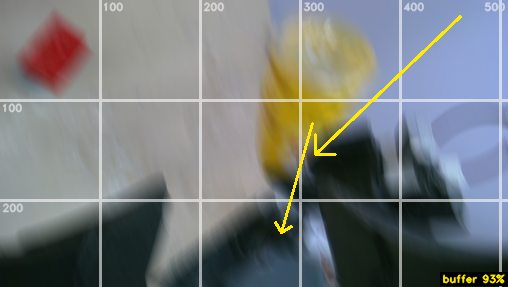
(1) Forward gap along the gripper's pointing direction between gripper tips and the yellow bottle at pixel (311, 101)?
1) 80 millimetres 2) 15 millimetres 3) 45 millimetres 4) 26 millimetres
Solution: 3
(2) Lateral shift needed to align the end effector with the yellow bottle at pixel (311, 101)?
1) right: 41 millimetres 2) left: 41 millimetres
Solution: 1
